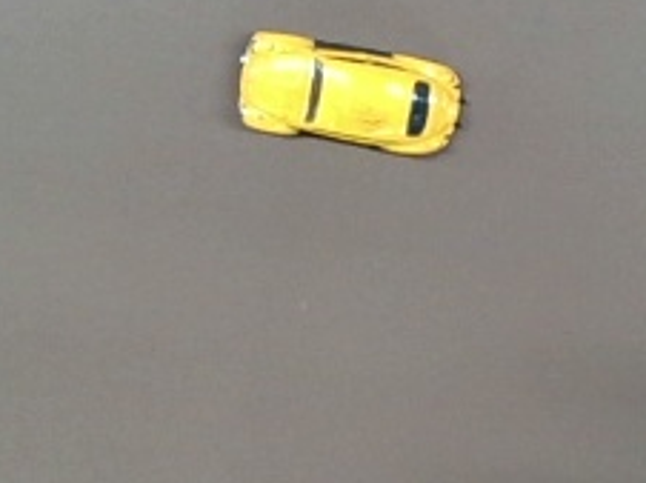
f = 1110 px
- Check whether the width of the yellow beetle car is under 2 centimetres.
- No
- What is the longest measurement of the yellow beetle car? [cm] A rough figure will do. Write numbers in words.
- Eleven centimetres
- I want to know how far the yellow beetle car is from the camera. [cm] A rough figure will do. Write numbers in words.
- Fifty-two centimetres
